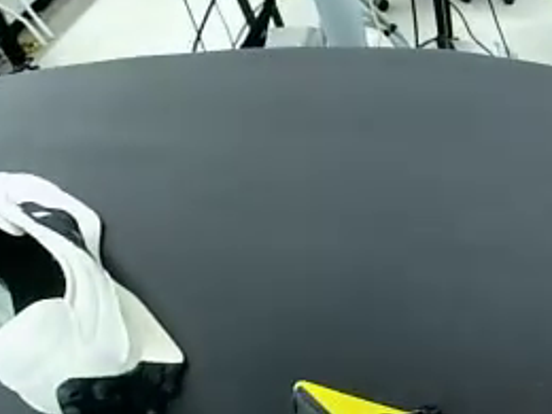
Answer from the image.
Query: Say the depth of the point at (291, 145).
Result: Roughly 35.0 cm
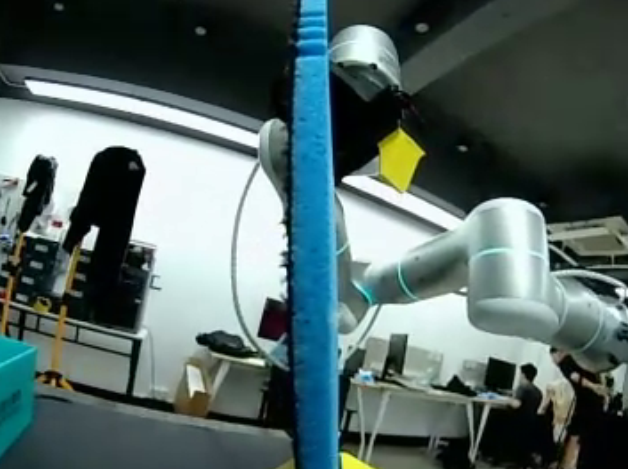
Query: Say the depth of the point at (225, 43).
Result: Roughly 308.0 cm
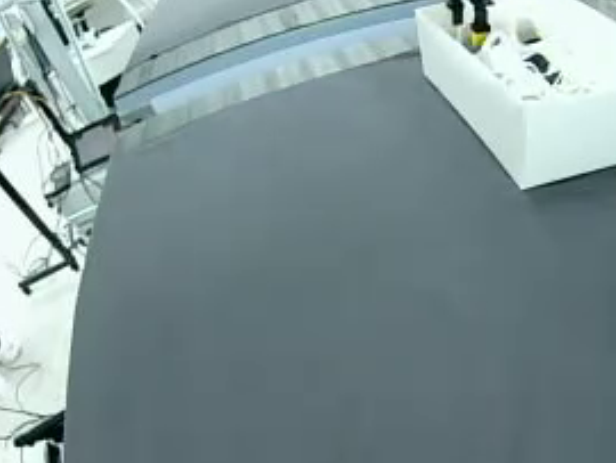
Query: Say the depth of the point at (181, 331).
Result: Roughly 59.3 cm
